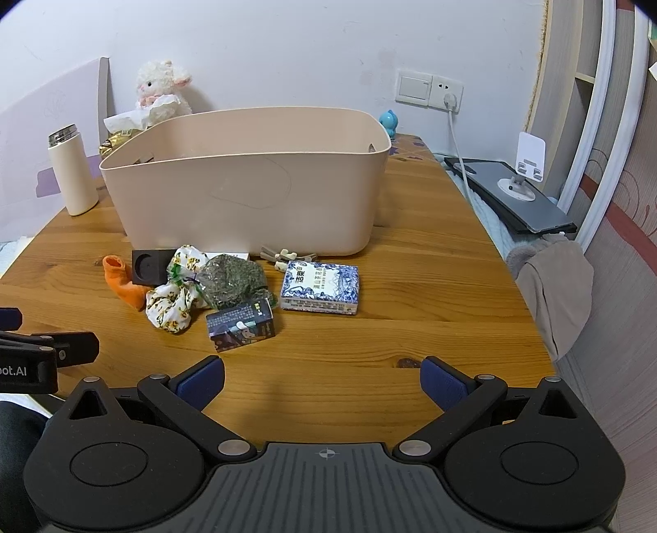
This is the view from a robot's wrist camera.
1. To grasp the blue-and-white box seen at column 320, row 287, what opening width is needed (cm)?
around 6.3 cm
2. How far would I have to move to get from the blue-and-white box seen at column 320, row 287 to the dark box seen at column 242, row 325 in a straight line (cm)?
around 7.1 cm
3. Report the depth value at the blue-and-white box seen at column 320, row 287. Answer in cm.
around 25.0 cm
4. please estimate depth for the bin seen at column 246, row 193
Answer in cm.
around 24.2 cm
